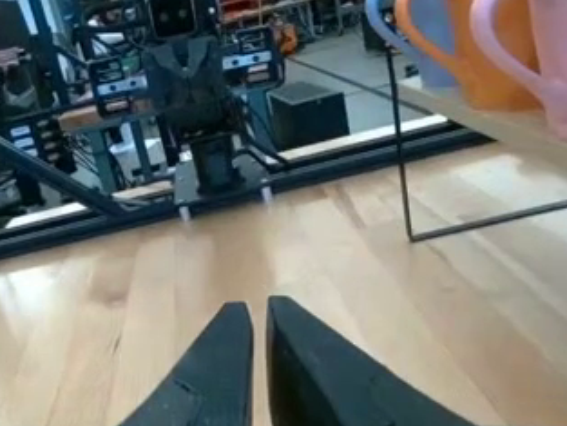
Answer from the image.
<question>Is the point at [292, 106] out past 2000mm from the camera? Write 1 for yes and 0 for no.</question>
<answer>1</answer>
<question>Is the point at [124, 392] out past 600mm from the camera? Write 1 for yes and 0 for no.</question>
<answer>0</answer>
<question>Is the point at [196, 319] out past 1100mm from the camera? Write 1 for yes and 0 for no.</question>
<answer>0</answer>
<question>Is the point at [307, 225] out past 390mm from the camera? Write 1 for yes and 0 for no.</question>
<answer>1</answer>
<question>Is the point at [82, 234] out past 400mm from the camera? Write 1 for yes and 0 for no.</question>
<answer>1</answer>
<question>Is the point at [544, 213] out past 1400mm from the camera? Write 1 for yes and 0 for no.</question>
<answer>0</answer>
